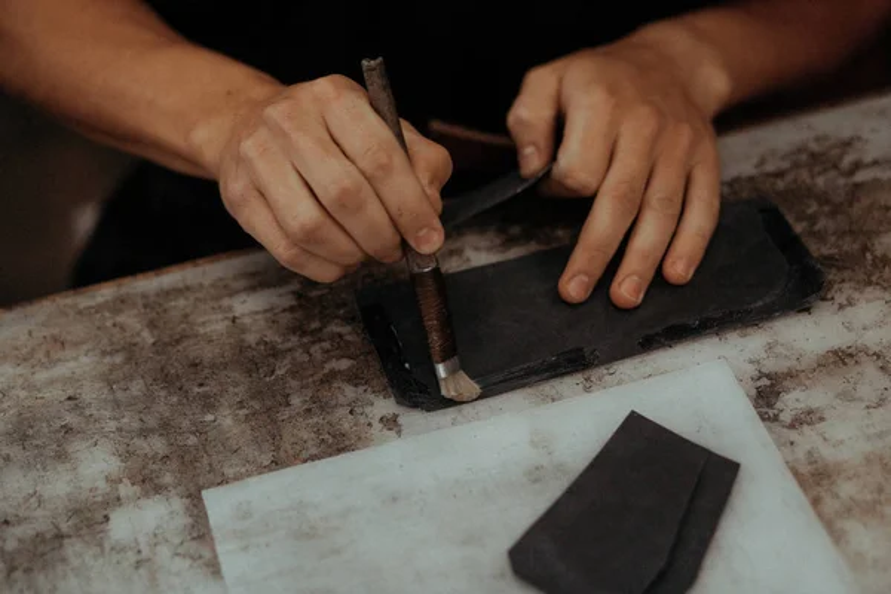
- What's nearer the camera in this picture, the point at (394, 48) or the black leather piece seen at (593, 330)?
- the black leather piece seen at (593, 330)
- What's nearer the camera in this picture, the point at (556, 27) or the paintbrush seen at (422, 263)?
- the paintbrush seen at (422, 263)
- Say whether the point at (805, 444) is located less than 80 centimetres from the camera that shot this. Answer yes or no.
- yes
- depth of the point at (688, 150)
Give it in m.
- 0.660 metres
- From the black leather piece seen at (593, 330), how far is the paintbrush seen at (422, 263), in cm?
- 8.5 centimetres
